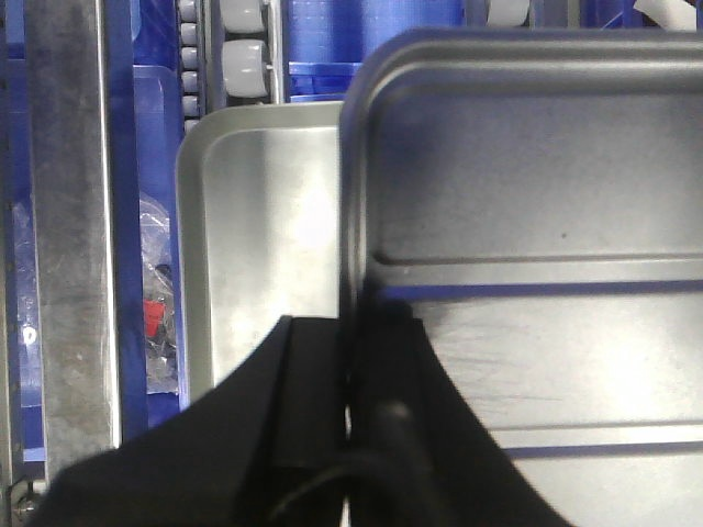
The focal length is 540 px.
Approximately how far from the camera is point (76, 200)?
0.253 meters

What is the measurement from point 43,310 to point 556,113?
0.772 ft

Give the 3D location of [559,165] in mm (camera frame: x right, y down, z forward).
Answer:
(47, -16, 116)

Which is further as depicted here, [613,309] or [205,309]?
[205,309]

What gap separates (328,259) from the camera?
11.83 inches

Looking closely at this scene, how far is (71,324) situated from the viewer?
0.825 feet

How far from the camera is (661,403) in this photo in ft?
0.442

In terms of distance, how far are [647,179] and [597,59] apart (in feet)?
0.096

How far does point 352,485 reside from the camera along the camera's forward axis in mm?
78

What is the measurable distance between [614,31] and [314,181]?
0.670 ft

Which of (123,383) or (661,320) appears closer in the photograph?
(661,320)

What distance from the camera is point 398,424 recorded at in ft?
0.250

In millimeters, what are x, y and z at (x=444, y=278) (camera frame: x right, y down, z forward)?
(23, 9, 119)

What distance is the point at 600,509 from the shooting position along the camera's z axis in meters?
0.140

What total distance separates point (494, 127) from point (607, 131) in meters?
0.025

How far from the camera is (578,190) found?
0.118m

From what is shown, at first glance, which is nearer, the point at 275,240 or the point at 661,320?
the point at 661,320

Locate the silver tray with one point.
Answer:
(527, 187)
